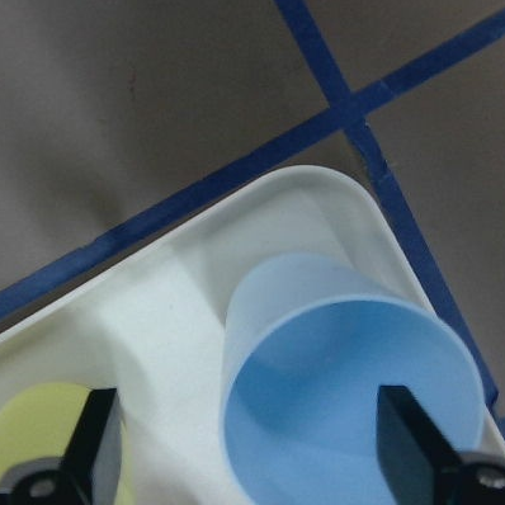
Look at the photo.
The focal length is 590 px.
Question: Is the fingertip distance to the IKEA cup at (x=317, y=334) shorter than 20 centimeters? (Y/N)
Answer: Y

